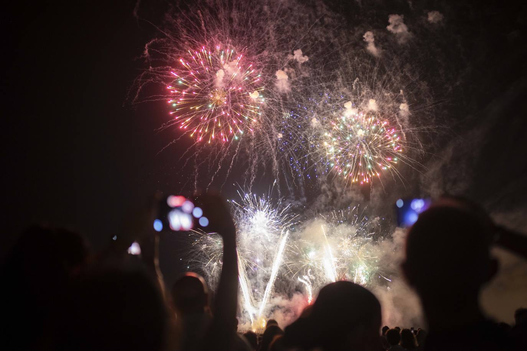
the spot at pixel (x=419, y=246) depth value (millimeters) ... 886
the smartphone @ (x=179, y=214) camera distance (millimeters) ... 1216
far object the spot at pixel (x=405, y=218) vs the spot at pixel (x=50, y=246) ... spot at pixel (x=405, y=218)
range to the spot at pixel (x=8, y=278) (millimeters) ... 917
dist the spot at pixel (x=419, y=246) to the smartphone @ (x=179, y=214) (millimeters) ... 605
